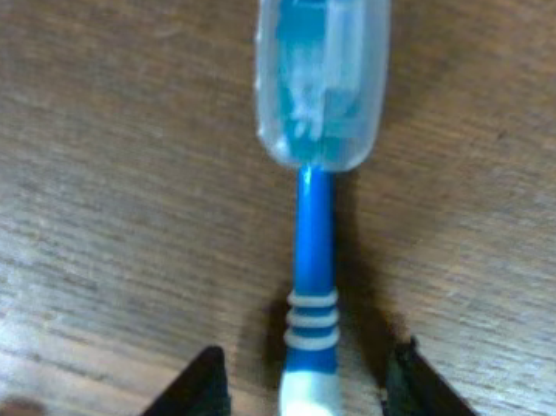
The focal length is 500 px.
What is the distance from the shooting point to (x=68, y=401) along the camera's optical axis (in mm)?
111

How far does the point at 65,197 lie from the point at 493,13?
86 millimetres

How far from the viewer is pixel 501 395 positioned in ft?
0.32

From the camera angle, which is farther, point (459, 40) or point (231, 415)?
point (231, 415)

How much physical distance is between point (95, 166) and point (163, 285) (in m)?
0.03

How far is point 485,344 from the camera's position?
9.5 centimetres

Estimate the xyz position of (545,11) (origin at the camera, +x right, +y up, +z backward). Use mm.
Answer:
(45, 33, -81)

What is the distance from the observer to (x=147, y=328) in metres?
0.10

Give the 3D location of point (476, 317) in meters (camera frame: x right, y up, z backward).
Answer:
(0.038, -0.021, -0.094)

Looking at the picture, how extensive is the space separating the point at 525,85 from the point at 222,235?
0.06m

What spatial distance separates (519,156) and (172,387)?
0.07m

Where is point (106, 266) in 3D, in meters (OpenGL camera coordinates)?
(-0.034, -0.012, -0.103)

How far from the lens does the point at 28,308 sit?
107mm

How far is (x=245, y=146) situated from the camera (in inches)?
3.67

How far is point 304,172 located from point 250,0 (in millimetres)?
32

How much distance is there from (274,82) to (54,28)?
0.05 metres

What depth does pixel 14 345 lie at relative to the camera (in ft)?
0.36

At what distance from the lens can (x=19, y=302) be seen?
10.7 centimetres

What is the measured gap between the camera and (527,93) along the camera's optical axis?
84 millimetres
